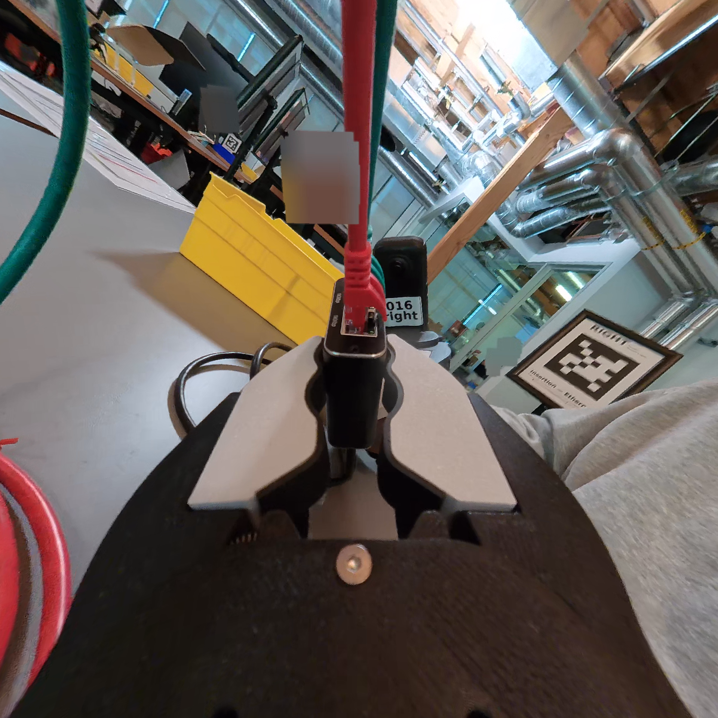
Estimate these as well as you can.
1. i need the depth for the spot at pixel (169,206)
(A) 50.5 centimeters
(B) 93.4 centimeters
(A) 50.5 centimeters
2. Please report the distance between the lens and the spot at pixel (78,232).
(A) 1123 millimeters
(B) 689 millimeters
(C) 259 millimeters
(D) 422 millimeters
(C) 259 millimeters
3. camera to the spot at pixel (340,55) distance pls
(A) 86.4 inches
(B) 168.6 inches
(B) 168.6 inches
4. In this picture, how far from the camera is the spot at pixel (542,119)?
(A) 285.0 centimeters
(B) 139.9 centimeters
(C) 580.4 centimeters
(A) 285.0 centimeters
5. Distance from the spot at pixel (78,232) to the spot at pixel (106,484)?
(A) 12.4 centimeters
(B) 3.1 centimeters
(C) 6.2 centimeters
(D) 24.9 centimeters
(D) 24.9 centimeters
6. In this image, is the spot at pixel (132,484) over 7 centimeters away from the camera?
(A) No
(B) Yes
(B) Yes
